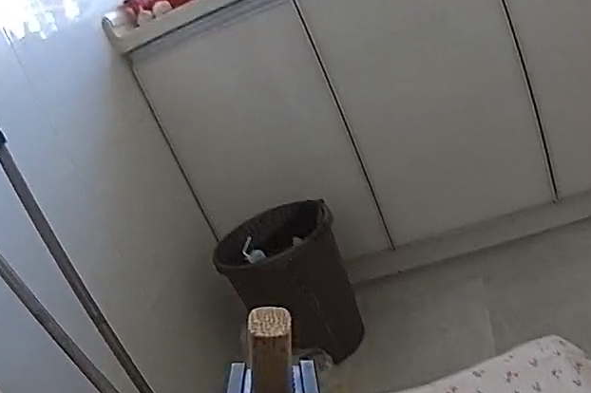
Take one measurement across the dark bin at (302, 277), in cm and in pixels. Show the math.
Actual size ≈ 21.4 cm
Edge pixels: (243, 302), (346, 273)
Size in the image = √((346 - 243)² + (302 - 273)²) = 107 px
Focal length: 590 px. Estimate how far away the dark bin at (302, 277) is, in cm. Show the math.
Depth = focal length · actual size / size in the image = 590 · 21.4 / 107 = 118.0 cm
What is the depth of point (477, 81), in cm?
112.2
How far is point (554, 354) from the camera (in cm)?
60.4
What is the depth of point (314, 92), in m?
1.204
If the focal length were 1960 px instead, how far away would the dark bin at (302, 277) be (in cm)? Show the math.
Depth = focal length · actual size / size in the image = 1960 · 21.4 / 107 = 392.0 cm
